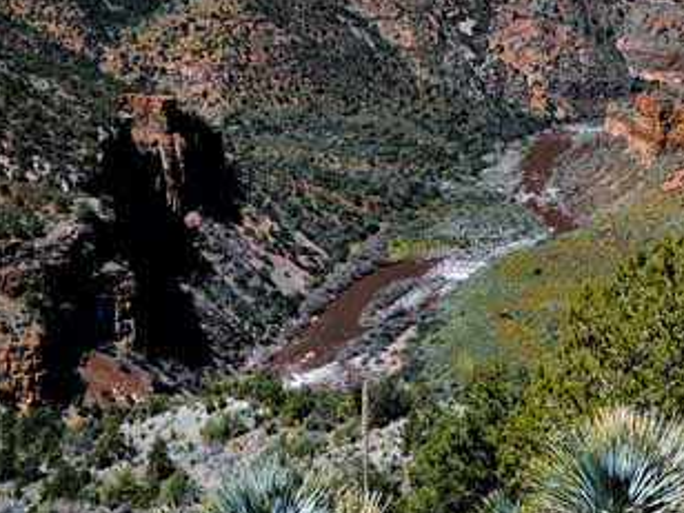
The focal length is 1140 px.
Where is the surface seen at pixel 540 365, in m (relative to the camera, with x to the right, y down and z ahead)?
(2.95, 1.60, 17.03)

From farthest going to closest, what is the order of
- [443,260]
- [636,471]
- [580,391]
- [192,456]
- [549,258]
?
[443,260] → [549,258] → [192,456] → [580,391] → [636,471]

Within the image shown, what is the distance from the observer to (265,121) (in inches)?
3132

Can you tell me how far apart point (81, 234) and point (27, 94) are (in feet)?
29.9

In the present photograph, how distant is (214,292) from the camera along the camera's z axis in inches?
1918

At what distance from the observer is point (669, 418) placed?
1444 centimetres

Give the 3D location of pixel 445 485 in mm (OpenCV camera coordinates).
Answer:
(1812, 3987, 20237)

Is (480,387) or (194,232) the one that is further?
(194,232)

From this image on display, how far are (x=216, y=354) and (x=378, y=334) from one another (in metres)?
6.58

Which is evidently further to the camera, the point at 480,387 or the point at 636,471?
the point at 480,387

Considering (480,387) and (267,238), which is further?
(267,238)

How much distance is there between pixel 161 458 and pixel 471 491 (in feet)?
33.2

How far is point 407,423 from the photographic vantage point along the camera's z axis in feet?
95.2

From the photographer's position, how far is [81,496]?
25738 mm

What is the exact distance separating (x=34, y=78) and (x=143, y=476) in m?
22.3

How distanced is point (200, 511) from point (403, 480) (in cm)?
1450

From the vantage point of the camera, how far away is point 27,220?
1353 inches

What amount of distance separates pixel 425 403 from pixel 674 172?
28.3 metres

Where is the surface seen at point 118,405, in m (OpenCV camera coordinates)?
(-6.53, 4.33, 33.91)

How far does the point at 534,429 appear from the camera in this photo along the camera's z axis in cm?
1636

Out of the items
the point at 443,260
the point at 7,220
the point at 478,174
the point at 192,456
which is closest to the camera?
the point at 192,456

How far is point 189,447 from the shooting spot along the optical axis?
2893 centimetres

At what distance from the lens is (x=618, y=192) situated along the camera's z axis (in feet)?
205
